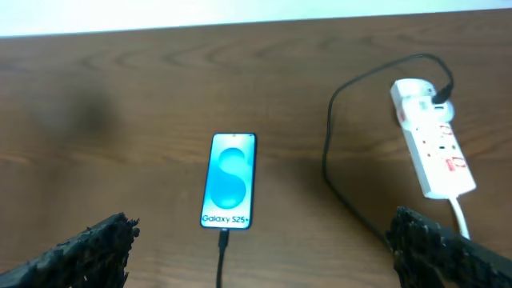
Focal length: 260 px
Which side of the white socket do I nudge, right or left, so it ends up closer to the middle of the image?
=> Right
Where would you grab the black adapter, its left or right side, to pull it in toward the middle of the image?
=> Left
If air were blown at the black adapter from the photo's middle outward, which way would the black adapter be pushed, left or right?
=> Right
